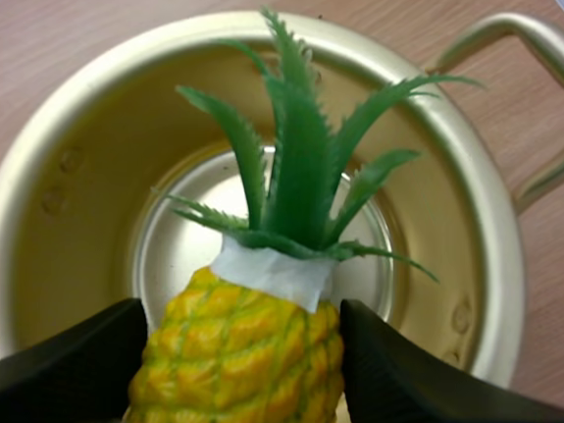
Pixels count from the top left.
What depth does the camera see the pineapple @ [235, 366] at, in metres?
0.080 meters
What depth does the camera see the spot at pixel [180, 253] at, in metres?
0.180 meters
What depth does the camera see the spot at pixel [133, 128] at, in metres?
0.149 meters
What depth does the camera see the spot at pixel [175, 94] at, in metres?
0.145 meters
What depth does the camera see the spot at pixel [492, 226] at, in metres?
0.108 meters
